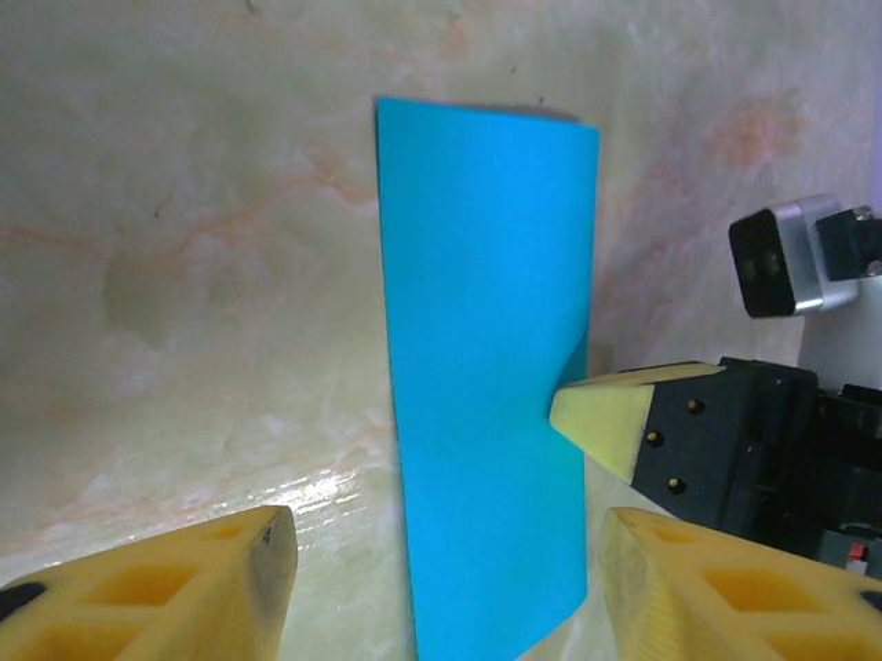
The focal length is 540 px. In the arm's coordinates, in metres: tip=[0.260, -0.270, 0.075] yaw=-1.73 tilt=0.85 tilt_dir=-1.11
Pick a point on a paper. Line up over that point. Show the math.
Paper: pixel (489, 344)
Going straight down, the gripper lands at: (287, 433)
Offset right in the image ≈ 0.074 m
Offset up in the image ≈ 0.020 m
Image right, in the arm's axes = (cos(yaw), sin(yaw)) = (cos(-1.73), sin(-1.73)) = (-0.159, -0.987)
Image up, in the arm's axes = (-sin(yaw), cos(yaw)) = (0.987, -0.159)
Move = offset right · image right + offset up · image up = 0.074 · (-0.159, -0.987) + 0.020 · (0.987, -0.159) = (0.008, -0.076) m
New position = tip + move = (0.260, -0.270) + (0.008, -0.076) = (0.268, -0.346) m
Length of the move = √(0.008² + (-0.076)²) = 0.076 m
Lined up before moving (within 0.02 m)? 0.076 ≥ 0.02, so no
